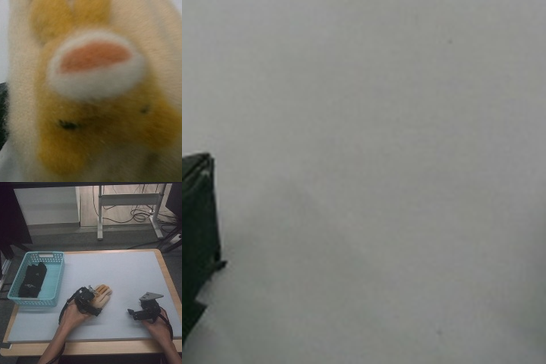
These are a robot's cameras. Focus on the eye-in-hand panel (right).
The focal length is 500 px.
| depth to pixel (419, 124) | 119 millimeters. |
| pixel (256, 60) z distance from camera | 128 millimeters. |
| distance from camera to pixel (272, 275) | 104 millimeters. |
| nearer of pixel (366, 15) and pixel (354, 200) | Pixel (354, 200). |
| pixel (205, 108) range from camera | 122 millimeters. |
| pixel (492, 273) z distance from camera | 104 millimeters. |
